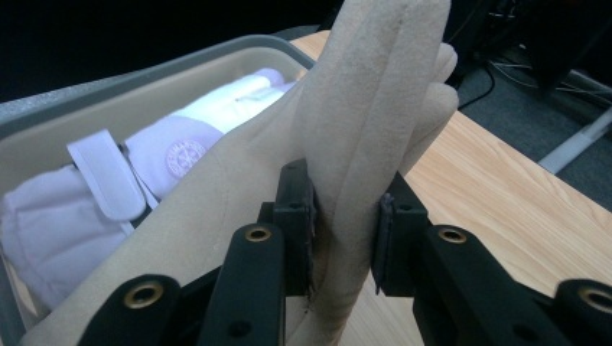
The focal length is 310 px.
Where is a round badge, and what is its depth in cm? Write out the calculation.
Location: (185, 152)
Edge pixels: (169, 168), (196, 141)
Apparent size = sqrt((196 - 169)^2 + (168 - 141)^2) = 38 px
Physical size: about 2.6 cm
Depth = focal length * physical size / apparent size = 310 * 2.6 / 38 = 21.2 cm
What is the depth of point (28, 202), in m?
0.19
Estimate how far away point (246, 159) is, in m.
0.12
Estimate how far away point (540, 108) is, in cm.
146.0
